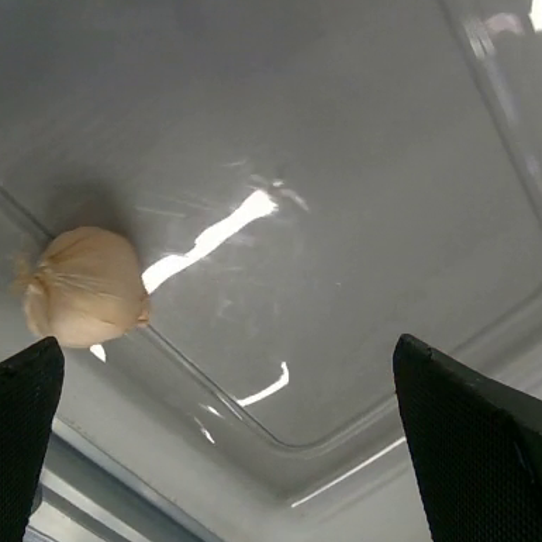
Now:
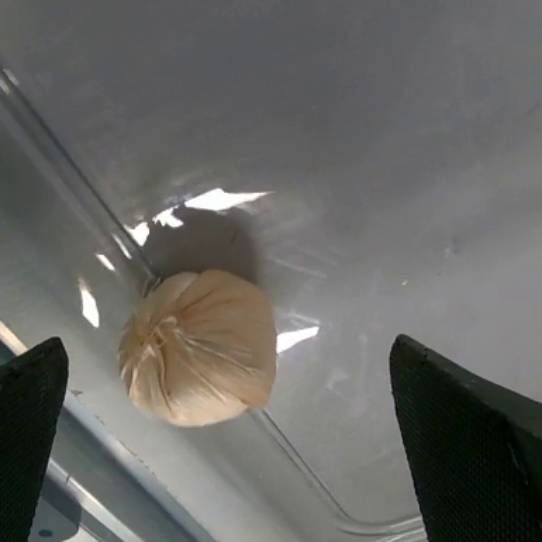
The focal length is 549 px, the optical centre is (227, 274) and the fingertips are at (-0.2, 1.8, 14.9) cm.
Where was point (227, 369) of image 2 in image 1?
[85, 296]
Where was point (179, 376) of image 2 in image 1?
[56, 306]
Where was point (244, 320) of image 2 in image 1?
[101, 259]
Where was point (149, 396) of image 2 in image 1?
[40, 325]
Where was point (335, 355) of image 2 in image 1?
[218, 284]
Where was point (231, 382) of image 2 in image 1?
[90, 305]
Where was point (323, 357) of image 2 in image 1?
[209, 287]
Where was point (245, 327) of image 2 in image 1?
[101, 264]
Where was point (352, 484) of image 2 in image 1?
[276, 410]
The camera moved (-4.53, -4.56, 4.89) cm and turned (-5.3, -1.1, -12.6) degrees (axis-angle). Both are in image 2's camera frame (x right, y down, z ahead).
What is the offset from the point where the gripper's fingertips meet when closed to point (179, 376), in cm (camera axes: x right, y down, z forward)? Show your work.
Match in image 1: (56, 306)
Lens distortion: small
Without the rotation = (56, 306) rotated by (5.3, 1.1, 12.6) degrees = (70, 219)
Disparity in y = 219 - 376 = -157 px
Pixels from centre = 219 - 274 = -55 px
Depth = (focal length * move down - pixels from centre * move ahead) / disparity = (549 * (-4.56) - (-55) * 4.89) / (-157) = (-2503.44 - (-268.95)) / (-157) = -2234.49 / (-157) = 14.2 cm
Right of the camera = (x - centre x) * depth / focal length = (179 - 227) * 14.2 / 549 = -1.2 cm
Down from the camera = (y - centre y) * depth / focal length = (376 - 274) * 14.2 / 549 = 2.6 cm
Offset = (right, down, depth) - fingertips = (-1.2, 2.6, 14.2) - (-0.2, 1.8, 14.9) = (-1.0, 0.8, -0.7) cm
Between the fingers? yes
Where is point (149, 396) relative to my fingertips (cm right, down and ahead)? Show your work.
Match in image 1: (40, 325)
Lens distortion: small
Without the rotation = (40, 325) rotated by (5.3, 1.1, 12.6) degrees = (51, 234)
Disparity in y = 234 - 396 = -162 px
Pixels from centre = 234 - 274 = -40 px
Depth = (focal length * move down - pixels from centre * move ahead) / disparity = (549 * (-4.56) - (-40) * 4.89) / (-162) = (-2503.44 - (-195.6)) / (-162) = -2307.84 / (-162) = 14.2 cm
Right of the camera = (x - centre x) * depth / focal length = (149 - 227) * 14.2 / 549 = -2.0 cm
Down from the camera = (y - centre y) * depth / focal length = (396 - 274) * 14.2 / 549 = 3.2 cm
Offset = (right, down, depth) - fingertips = (-2.0, 3.2, 14.2) - (-0.2, 1.8, 14.9) = (-1.8, 1.4, -0.7) cm
Between the fingers? yes
